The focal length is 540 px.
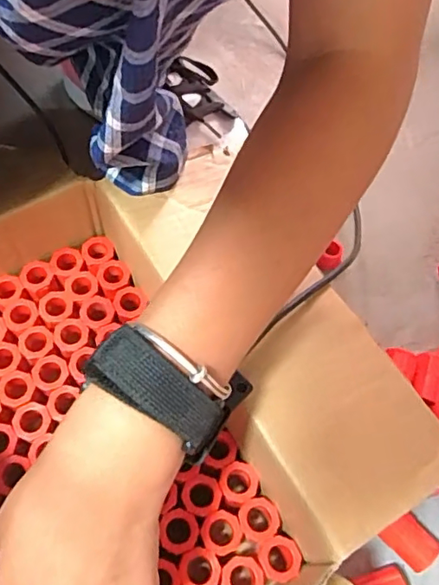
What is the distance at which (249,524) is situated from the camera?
0.324 metres

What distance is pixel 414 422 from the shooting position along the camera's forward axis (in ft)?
1.042

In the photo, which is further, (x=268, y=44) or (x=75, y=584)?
(x=268, y=44)

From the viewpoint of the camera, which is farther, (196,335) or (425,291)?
(425,291)

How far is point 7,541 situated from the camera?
23.0 cm

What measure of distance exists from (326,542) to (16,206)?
0.275 metres

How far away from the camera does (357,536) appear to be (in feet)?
0.895

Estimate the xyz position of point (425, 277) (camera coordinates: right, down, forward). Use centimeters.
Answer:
(17.4, -1.3, 46.9)

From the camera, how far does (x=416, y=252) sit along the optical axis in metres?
0.484

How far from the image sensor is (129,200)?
0.358 m

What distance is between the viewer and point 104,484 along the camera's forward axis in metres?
0.218

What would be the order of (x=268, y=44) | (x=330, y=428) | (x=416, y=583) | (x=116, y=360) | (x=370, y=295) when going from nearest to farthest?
(x=116, y=360) < (x=330, y=428) < (x=416, y=583) < (x=370, y=295) < (x=268, y=44)

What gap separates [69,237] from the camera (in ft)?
1.293

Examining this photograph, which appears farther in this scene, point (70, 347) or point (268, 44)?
point (268, 44)

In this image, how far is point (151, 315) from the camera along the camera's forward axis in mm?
236

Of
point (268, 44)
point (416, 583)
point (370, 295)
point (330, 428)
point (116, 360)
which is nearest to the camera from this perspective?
point (116, 360)

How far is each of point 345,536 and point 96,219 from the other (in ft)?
0.873

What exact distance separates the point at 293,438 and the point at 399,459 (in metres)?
0.061

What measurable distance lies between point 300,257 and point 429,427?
0.145 metres

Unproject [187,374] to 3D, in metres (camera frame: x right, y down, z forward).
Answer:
(-0.013, 0.034, 0.220)

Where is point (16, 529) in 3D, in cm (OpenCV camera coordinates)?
(-8.7, 10.2, 22.6)

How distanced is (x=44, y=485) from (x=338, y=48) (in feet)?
0.730

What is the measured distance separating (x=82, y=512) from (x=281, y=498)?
0.134 m
